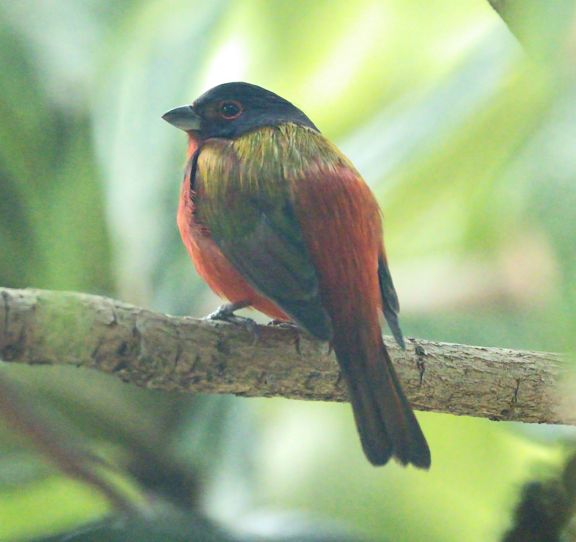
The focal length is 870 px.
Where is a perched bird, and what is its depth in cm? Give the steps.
Location: (294, 244)
Edges: (208, 91), (424, 465)
Size in pixels = √((424 − 208)² + (465 − 91)²) = 432 px
Actual size ≈ 10.9 cm
Depth = focal length × actual size / size in pixels = 870 × 10.9 / 432 = 22.0 cm
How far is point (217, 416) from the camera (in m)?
0.25
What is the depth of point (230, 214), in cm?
22.1
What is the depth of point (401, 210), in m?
0.25
